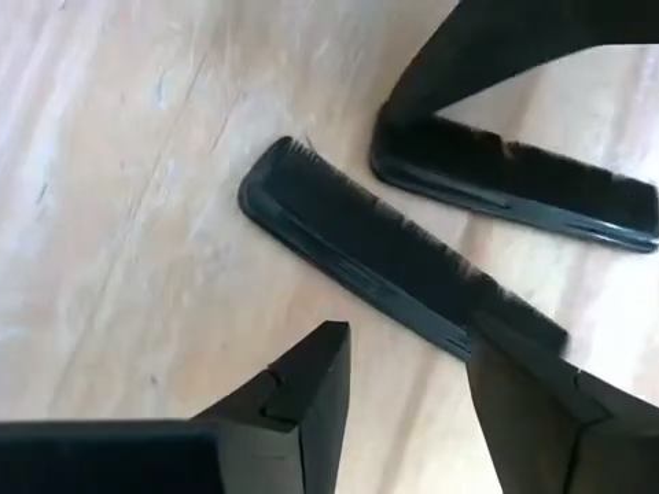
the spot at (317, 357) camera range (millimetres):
80
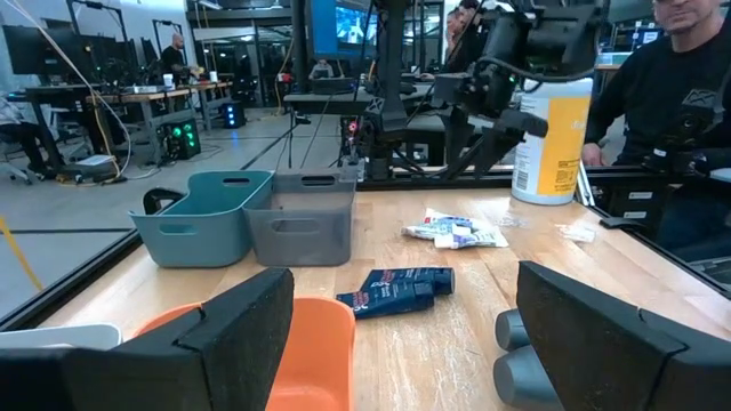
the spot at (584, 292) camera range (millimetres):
81
